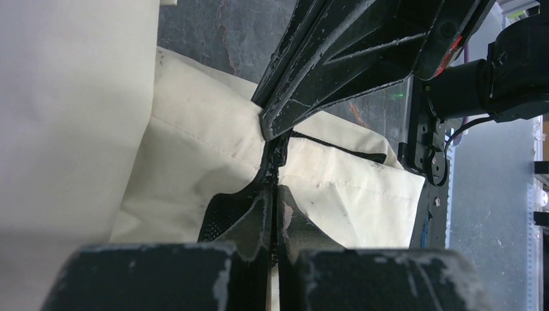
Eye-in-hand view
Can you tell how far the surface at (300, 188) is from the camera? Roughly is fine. 19 cm, roughly.
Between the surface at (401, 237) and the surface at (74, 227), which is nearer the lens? The surface at (74, 227).
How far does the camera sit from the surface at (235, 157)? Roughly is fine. 11 cm, roughly.
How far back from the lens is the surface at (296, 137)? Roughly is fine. About 21 cm from the camera.
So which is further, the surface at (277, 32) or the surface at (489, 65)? The surface at (489, 65) is further.
